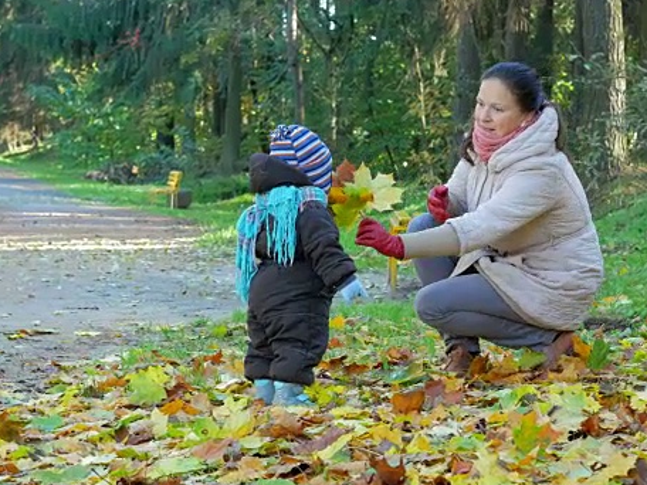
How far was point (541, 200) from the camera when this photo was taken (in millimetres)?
6200

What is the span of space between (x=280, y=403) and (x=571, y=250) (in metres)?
1.40

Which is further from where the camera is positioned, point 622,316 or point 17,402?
point 622,316

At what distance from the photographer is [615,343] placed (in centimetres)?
810

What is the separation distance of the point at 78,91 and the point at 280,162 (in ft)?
148

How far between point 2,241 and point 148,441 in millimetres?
16077

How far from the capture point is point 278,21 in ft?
102

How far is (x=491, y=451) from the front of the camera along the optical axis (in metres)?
4.28

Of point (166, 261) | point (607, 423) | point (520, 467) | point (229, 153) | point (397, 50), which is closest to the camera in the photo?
point (520, 467)

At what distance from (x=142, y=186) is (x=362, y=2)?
1276 cm

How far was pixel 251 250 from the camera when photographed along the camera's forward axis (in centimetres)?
633

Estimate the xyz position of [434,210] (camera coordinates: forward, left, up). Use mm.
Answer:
(6602, -486, 139)

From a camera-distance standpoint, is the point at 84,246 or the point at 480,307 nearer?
the point at 480,307

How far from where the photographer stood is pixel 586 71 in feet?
65.6

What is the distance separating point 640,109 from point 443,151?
588 inches

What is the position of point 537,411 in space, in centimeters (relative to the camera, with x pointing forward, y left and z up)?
(479, -68, -54)

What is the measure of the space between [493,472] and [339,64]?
28297 millimetres

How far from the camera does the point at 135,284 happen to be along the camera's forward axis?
14771mm

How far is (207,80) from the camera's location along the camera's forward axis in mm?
38358

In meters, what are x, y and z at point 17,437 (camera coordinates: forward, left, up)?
(5.33, 1.08, -0.69)

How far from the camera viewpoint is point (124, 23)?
37.9 meters

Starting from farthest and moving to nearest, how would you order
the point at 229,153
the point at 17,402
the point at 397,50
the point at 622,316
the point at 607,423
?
the point at 229,153
the point at 397,50
the point at 622,316
the point at 17,402
the point at 607,423

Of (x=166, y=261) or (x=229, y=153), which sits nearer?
(x=166, y=261)
